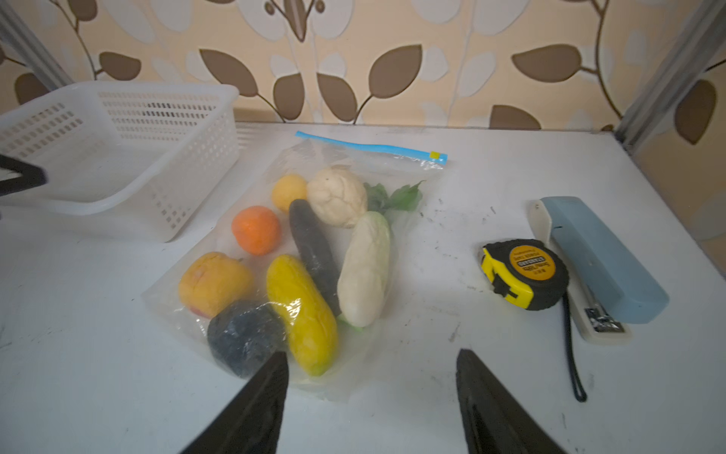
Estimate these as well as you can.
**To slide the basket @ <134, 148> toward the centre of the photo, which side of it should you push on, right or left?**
left

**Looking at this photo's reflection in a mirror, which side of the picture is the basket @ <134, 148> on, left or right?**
right

